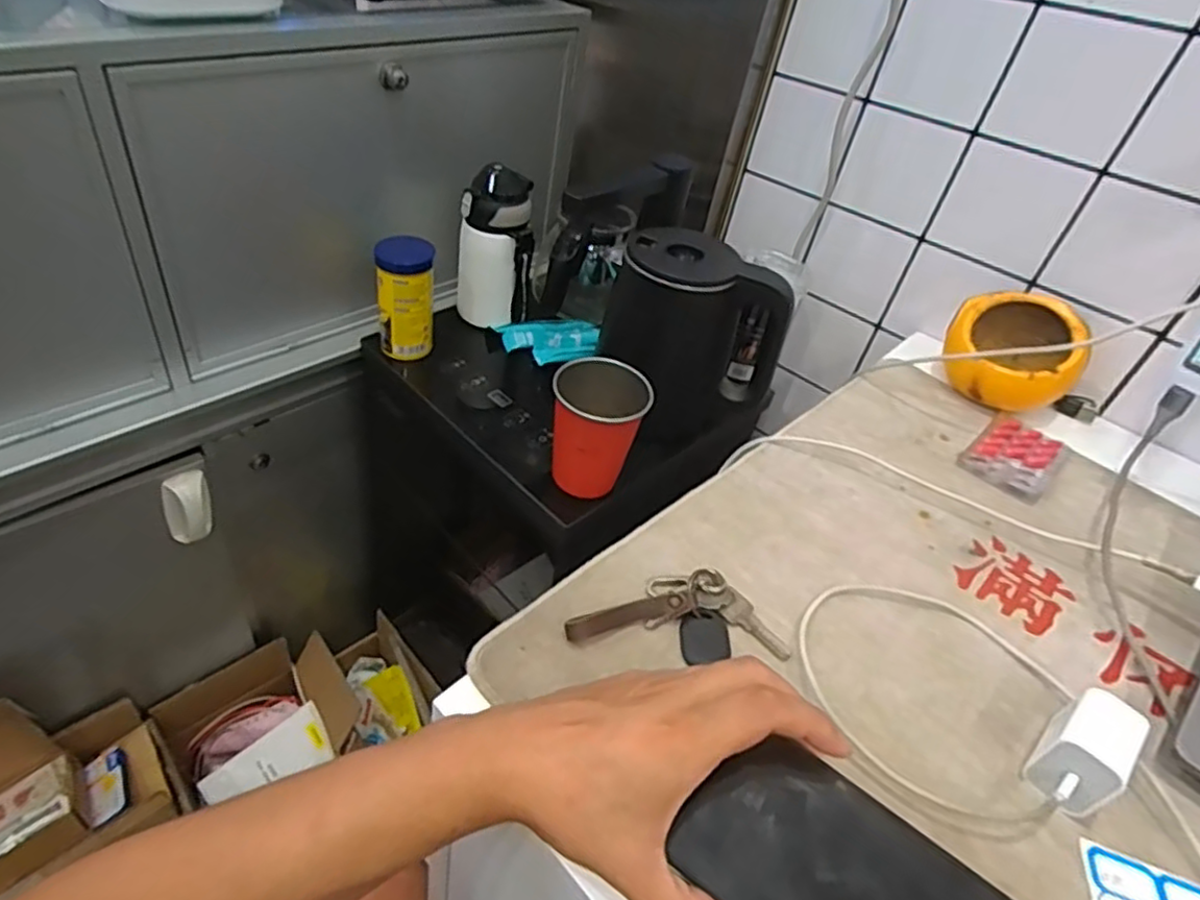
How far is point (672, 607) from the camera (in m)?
0.37
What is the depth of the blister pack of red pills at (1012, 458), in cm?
53.1
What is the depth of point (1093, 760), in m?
0.31
